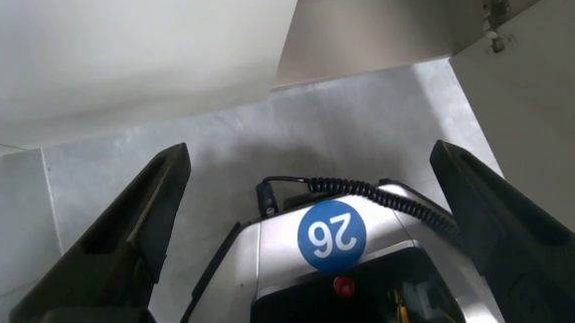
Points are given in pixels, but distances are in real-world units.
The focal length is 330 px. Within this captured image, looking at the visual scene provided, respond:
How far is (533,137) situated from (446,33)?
24.5 cm

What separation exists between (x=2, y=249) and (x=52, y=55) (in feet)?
1.311

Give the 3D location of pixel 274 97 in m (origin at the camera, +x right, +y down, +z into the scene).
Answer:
(-0.029, -0.132, 0.680)

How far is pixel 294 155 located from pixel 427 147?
305 millimetres

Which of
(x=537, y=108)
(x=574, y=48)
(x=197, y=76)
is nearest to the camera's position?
(x=197, y=76)

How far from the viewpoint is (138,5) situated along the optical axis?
0.697ft

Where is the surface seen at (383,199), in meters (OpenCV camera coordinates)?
(0.133, 0.053, 0.450)

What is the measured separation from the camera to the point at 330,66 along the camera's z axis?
1.878 ft

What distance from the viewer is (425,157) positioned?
28.55 inches

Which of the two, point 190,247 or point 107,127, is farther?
point 190,247

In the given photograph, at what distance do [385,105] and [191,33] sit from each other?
21.18 inches

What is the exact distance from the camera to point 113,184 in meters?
0.613

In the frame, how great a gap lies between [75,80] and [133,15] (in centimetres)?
11.7

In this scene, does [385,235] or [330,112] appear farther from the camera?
[330,112]

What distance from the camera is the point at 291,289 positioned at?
0.426m

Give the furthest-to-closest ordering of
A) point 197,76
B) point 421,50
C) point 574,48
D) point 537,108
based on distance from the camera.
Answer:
point 421,50 → point 537,108 → point 574,48 → point 197,76

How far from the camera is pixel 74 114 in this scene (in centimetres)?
37.6

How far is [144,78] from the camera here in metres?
0.327

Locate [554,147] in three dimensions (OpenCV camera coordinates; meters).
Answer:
(0.416, -0.022, 0.498)

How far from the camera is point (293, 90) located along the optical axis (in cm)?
68.7

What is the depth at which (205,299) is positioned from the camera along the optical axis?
41.7cm

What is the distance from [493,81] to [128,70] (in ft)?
1.853

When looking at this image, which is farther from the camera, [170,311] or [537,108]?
[170,311]
